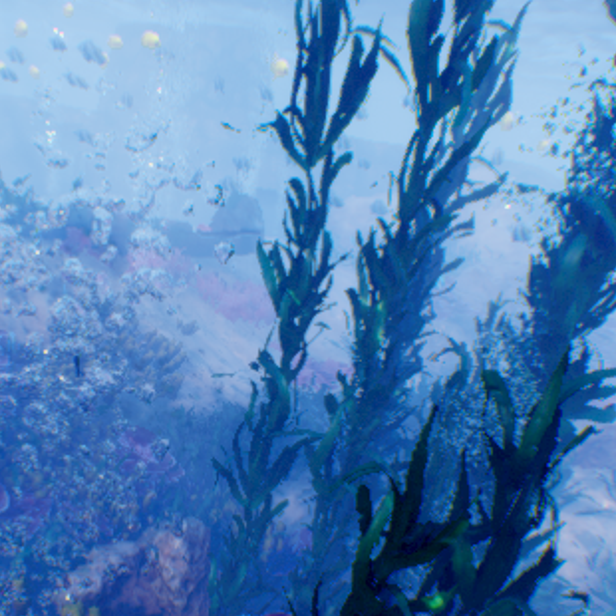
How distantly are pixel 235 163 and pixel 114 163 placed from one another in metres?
16.3

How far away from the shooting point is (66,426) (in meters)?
10.5

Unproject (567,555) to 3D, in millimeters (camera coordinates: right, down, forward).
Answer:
(4138, 4130, 10986)

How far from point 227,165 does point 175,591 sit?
3014cm

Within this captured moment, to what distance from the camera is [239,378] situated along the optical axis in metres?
15.9

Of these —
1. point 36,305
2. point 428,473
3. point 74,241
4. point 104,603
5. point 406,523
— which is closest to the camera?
point 406,523

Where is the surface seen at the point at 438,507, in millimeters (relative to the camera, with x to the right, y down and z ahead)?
(1133, 1842, 5909)

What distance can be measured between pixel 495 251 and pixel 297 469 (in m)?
18.0

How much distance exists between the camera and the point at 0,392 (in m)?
10.3

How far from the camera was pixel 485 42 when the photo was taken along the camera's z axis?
4056cm

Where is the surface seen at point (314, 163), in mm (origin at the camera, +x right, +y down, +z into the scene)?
(-1, -1226, 5879)

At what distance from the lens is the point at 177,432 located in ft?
41.3

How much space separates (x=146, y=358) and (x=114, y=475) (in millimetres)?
4509

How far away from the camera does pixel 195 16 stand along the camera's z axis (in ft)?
147

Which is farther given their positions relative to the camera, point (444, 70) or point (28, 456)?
point (28, 456)

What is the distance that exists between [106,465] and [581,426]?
29.4 feet

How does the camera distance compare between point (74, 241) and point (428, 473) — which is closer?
point (428, 473)

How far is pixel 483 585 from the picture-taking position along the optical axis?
3613mm

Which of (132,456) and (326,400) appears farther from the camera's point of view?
(132,456)

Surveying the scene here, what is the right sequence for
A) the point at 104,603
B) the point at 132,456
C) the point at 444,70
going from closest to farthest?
the point at 444,70 → the point at 104,603 → the point at 132,456

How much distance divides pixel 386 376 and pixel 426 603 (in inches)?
177

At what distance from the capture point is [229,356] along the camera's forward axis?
1674 cm

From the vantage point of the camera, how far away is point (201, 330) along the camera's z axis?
16872mm
